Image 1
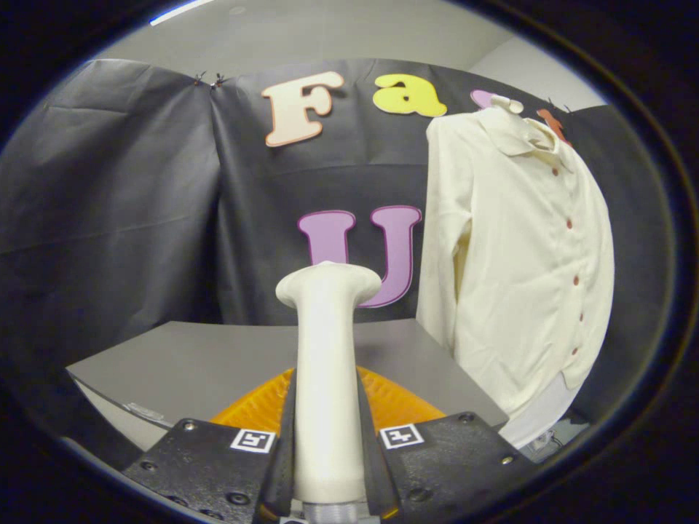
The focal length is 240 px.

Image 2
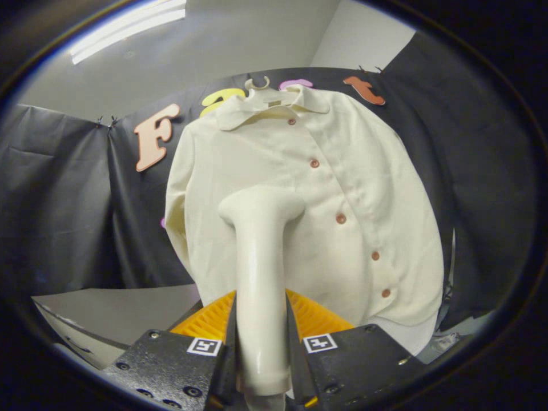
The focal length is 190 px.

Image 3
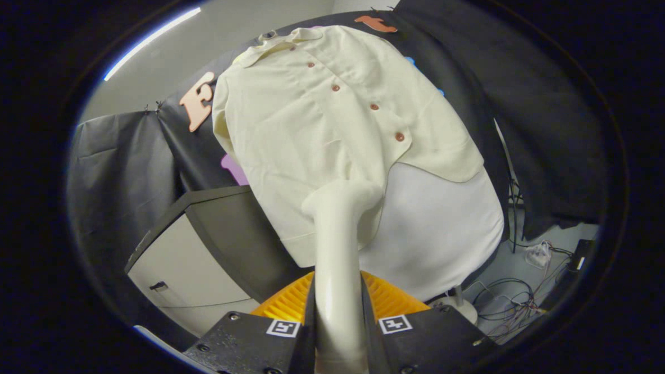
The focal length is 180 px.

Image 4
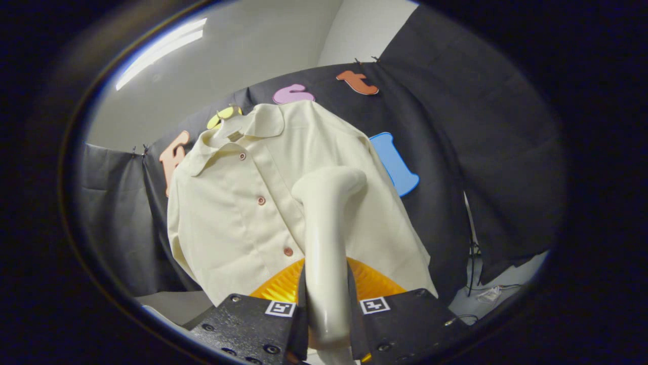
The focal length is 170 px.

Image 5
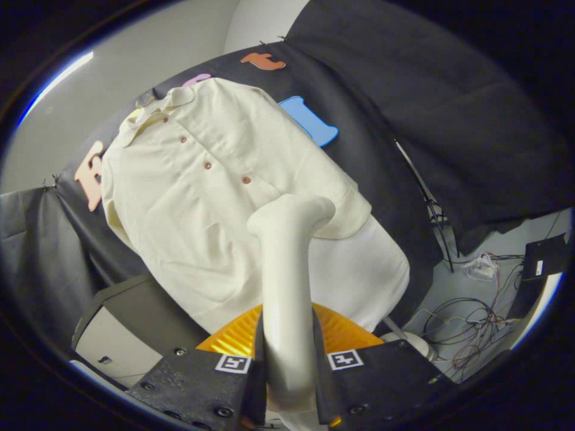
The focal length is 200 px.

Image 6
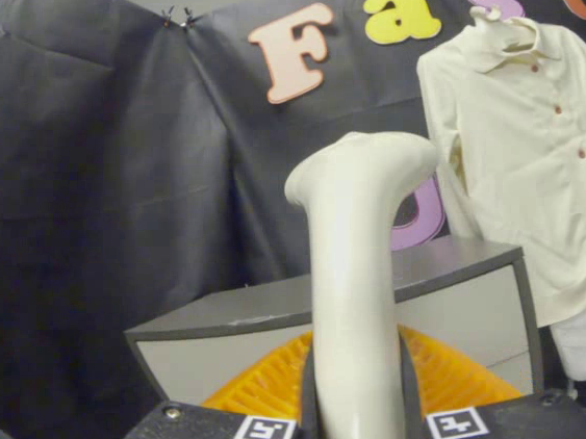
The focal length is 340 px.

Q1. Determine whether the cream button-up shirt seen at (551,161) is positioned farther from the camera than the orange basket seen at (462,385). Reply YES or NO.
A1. YES

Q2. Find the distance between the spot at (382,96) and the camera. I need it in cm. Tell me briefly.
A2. 81.5 cm, roughly.

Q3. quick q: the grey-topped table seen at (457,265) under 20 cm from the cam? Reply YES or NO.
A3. NO

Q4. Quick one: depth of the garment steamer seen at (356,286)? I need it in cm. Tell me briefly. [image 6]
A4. The depth is 12.8 cm.

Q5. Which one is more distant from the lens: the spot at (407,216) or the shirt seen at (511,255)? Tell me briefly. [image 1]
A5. The spot at (407,216) is deeper.

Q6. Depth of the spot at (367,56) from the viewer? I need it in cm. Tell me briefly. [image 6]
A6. The camera is 82.6 cm from the spot at (367,56).

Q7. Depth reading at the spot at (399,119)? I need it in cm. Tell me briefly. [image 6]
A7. Estimated at 80.4 cm.

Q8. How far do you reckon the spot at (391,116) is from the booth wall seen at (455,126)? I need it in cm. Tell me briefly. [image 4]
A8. approx 36.5 cm

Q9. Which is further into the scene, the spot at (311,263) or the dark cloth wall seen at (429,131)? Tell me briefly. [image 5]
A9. The dark cloth wall seen at (429,131), I'd say.

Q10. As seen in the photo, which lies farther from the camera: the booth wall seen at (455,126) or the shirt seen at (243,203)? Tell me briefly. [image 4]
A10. the booth wall

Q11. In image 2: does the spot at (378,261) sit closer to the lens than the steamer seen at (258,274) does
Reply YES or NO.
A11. NO

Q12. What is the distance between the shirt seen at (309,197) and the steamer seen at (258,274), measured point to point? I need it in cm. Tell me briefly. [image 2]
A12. It's about 16.3 cm.

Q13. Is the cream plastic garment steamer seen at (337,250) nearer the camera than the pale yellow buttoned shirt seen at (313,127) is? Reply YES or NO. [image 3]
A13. YES

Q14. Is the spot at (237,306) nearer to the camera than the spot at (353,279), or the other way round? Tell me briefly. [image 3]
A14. It's the spot at (353,279).

